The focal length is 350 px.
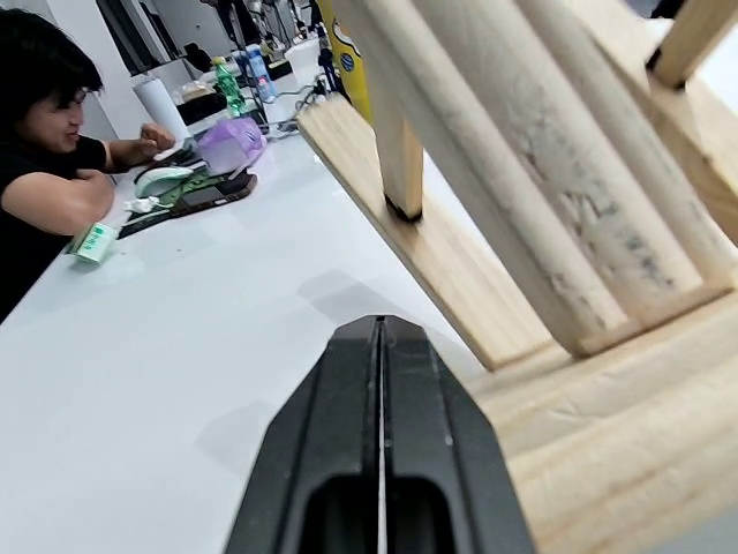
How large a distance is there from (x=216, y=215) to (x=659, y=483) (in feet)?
1.99

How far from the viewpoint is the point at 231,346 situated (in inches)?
11.98

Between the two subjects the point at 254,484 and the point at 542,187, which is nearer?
the point at 254,484

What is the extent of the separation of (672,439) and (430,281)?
9.4 cm

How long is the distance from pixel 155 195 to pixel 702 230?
819mm

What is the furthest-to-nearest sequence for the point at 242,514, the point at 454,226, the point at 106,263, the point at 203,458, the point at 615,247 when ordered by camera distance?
1. the point at 106,263
2. the point at 203,458
3. the point at 454,226
4. the point at 615,247
5. the point at 242,514

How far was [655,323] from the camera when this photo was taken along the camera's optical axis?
8.4cm

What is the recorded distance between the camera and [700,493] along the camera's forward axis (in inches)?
2.80

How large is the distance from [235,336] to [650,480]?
0.30 meters

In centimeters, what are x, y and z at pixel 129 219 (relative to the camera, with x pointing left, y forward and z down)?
(45.3, 64.3, -15.2)

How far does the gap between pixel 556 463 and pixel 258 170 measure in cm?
70.9

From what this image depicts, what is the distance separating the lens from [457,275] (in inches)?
5.93

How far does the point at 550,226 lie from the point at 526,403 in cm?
4.2

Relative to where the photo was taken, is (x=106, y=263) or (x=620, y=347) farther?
(x=106, y=263)

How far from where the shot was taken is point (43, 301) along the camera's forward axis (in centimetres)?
50.1

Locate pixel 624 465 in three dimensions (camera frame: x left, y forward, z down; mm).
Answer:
(-50, 71, 33)

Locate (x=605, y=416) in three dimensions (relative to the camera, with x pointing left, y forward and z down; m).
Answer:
(-0.050, 0.076, 0.025)

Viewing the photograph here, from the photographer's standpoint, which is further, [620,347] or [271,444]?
[620,347]

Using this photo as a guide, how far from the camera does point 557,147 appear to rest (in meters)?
0.08

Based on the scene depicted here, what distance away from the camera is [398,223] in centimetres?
16.2

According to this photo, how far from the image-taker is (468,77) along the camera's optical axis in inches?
3.32

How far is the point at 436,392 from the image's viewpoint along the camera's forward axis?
6.3cm

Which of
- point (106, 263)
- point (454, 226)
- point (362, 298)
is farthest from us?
point (106, 263)
